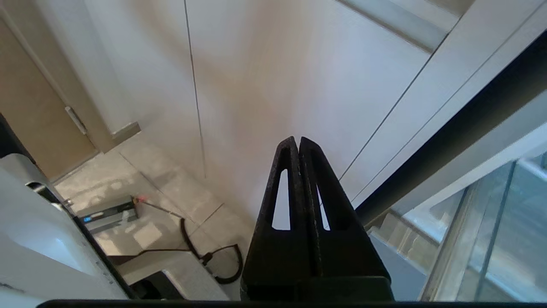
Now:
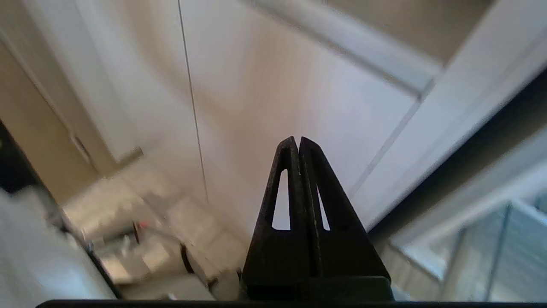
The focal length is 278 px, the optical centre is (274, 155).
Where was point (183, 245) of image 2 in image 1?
[182, 219]
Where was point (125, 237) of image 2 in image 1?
[124, 211]
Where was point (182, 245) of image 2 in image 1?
[181, 219]
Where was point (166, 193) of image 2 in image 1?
[164, 169]
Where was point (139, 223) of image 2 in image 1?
[137, 198]
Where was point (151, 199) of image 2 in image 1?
[149, 174]
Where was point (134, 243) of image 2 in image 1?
[132, 217]
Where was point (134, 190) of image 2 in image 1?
[132, 165]
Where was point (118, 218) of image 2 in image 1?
[116, 192]
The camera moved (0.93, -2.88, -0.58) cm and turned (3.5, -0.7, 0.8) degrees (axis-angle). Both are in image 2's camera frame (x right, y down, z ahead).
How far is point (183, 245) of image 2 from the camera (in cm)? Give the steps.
Same point in image 1: (182, 219)
Lens distortion: small
Without the rotation = (182, 219) rotated by (-3.5, 0.7, -0.8) degrees = (185, 238)
Parallax in y = 238 - 245 = -7 px, too small to triangulate
Depth by eye ≈ 115.6 cm
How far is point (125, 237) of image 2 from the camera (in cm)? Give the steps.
Same point in image 1: (124, 211)
Lens distortion: small
Without the rotation = (124, 211) rotated by (-3.5, 0.7, -0.8) degrees = (127, 231)
Parallax in y = 231 - 237 = -6 px, too small to triangulate
Depth by eye ≈ 113.2 cm
